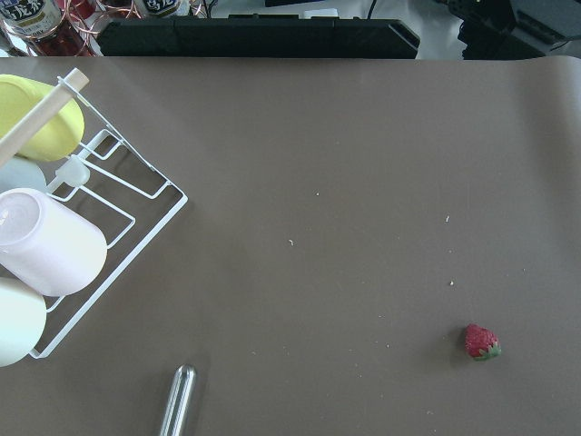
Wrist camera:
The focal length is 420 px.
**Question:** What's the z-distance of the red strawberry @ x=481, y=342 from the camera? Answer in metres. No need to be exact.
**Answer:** 0.41 m.

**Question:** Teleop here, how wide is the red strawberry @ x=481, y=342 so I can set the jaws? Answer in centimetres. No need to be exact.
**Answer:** About 3 cm, judging by the image.

